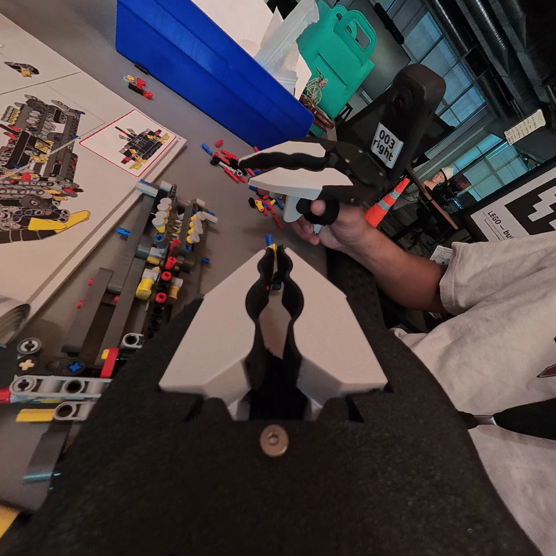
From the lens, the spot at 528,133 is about 270.9 centimetres away.
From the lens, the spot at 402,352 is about 7.4 centimetres away.
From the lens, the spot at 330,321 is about 8.6 centimetres away.
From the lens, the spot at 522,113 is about 483.7 centimetres away.
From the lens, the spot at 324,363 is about 7.0 centimetres away.
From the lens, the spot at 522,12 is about 342.9 centimetres away.
